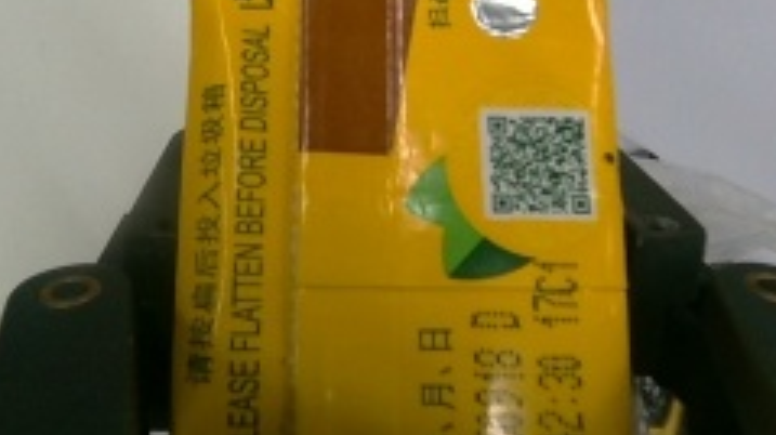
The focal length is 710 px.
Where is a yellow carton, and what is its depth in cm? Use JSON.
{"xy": [404, 387], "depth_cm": 6.9}
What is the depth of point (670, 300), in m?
0.077
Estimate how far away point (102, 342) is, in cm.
6.4
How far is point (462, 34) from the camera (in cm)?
7.4
